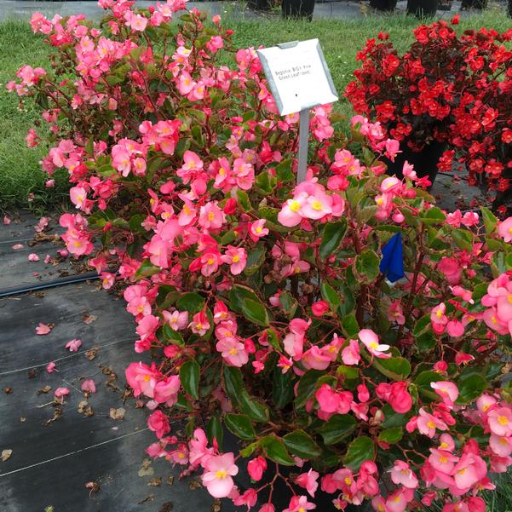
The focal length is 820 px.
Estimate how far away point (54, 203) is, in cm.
242.1
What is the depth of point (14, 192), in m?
2.398
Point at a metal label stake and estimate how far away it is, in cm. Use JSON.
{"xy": [298, 85], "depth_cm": 120.9}
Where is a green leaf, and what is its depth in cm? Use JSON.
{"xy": [302, 445], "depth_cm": 109.0}
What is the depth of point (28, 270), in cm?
210.8
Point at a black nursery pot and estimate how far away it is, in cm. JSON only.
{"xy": [417, 160], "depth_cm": 254.6}
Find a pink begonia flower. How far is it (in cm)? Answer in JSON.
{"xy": [220, 474], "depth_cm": 102.9}
